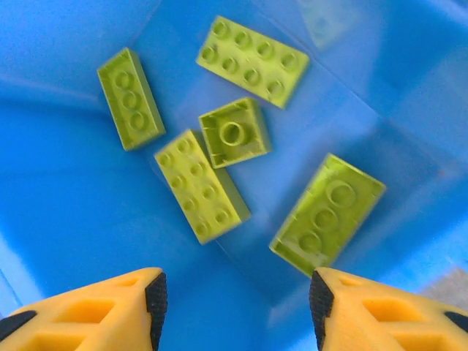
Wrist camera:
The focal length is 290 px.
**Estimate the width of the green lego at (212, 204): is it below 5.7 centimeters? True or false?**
true

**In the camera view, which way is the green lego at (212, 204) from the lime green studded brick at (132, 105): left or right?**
right

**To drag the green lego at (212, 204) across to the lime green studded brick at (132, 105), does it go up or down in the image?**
up

